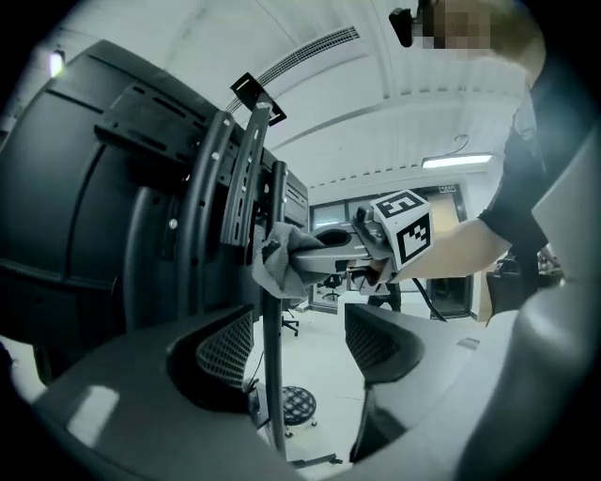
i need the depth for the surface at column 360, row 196 3170mm
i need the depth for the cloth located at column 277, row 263 160mm
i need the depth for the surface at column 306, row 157 2307mm
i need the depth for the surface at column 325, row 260 176mm
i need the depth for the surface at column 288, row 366 1273mm
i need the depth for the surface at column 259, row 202 385mm
